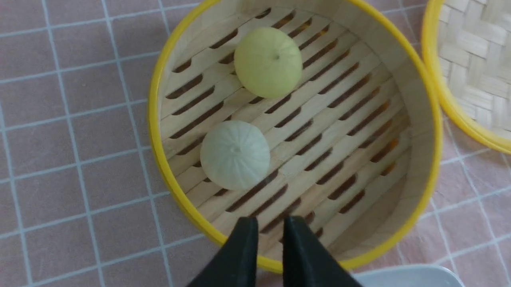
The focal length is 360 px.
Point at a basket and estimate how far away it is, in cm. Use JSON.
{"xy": [352, 130], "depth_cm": 31.0}
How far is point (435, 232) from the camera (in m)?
0.329
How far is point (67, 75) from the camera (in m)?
0.303
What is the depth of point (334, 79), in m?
0.312
